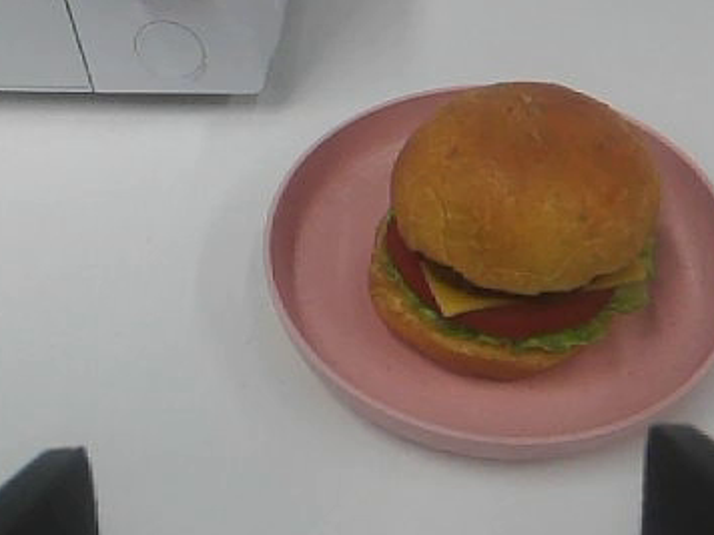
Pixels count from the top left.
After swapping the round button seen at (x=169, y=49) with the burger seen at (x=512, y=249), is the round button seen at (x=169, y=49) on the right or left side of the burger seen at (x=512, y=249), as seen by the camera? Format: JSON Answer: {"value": "right"}
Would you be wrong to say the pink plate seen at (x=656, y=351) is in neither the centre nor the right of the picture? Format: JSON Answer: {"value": "yes"}
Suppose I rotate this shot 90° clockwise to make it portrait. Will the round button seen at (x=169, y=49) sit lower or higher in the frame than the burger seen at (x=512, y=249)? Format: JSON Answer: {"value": "higher"}
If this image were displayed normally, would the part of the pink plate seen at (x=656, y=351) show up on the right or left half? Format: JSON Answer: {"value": "right"}
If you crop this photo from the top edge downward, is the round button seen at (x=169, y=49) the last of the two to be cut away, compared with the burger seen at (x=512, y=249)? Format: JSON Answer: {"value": "no"}
